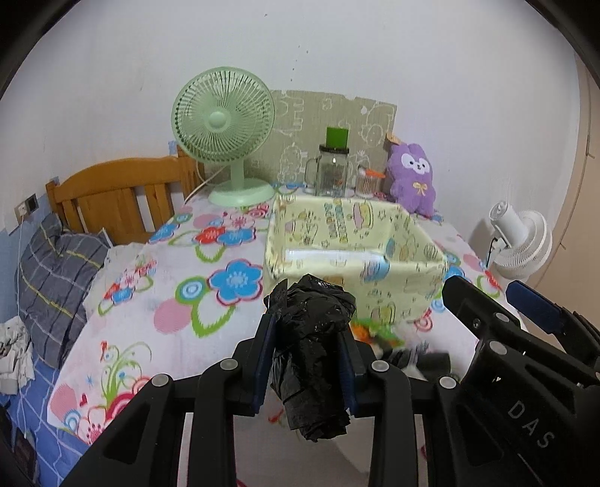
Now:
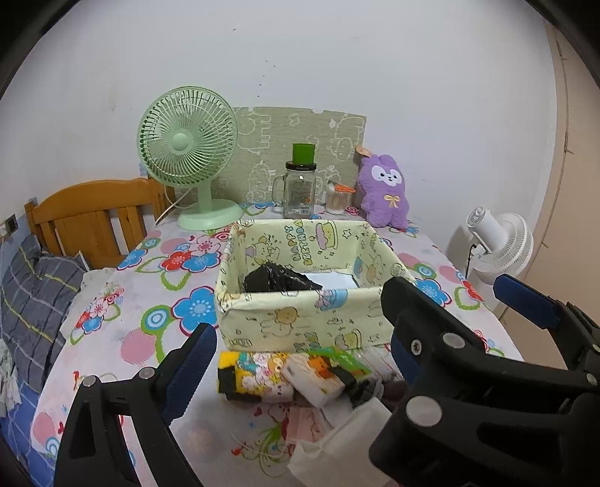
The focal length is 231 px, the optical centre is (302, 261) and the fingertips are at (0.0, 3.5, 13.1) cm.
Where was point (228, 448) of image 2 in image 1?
[265, 416]
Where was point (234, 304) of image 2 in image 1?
[286, 270]
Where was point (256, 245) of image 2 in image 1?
[296, 221]
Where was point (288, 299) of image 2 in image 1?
[337, 268]
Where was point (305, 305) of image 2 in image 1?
[352, 274]
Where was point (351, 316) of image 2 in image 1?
[389, 289]
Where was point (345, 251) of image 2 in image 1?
[379, 231]
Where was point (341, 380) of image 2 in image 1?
[380, 348]
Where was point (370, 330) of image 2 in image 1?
[404, 305]
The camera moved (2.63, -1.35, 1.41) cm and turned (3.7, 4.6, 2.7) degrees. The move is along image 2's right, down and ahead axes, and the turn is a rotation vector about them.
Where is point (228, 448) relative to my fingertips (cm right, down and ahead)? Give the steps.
Match in image 1: (265, 416)
Lens distortion: too large to triangulate
Estimated depth ≈ 14.9 cm
Right of the camera ≈ -6.7 cm
Down from the camera ≈ 16.8 cm
From the fingertips = (right, down, depth) − fingertips = (-6.7, 16.8, 14.9) − (0.0, 3.5, 13.1) = (-6.7, 13.3, 1.8) cm
Would closing now pinch that exact spot? no
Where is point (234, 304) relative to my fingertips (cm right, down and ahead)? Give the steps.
Match in image 1: (286, 270)
Lens distortion: too large to triangulate
Estimated depth ≈ 17.8 cm
Right of the camera ≈ -5.4 cm
Down from the camera ≈ 3.4 cm
From the fingertips = (right, down, depth) − fingertips = (-5.4, 3.4, 17.8) − (0.0, 3.5, 13.1) = (-5.4, -0.1, 4.7) cm
Would closing now pinch that exact spot? no
